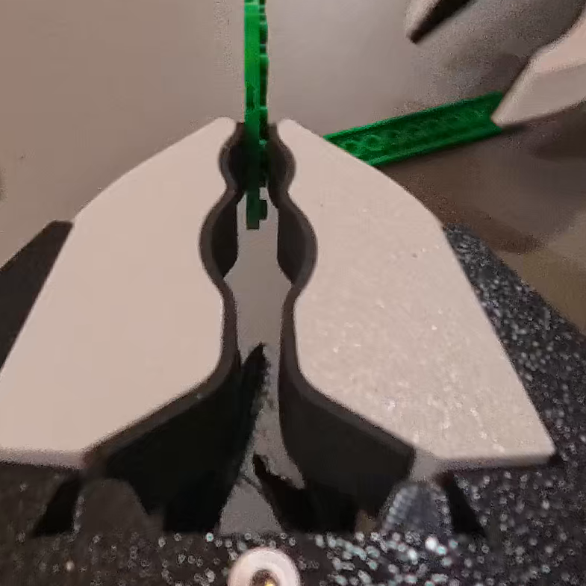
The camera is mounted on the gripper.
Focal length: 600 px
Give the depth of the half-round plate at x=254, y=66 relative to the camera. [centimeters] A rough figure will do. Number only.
12

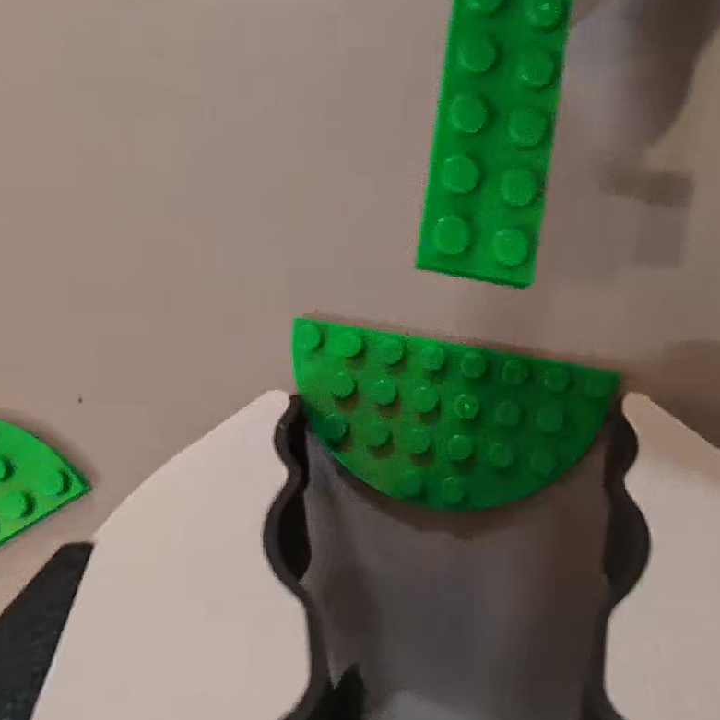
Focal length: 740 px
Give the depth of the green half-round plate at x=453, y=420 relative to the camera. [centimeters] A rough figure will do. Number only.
14

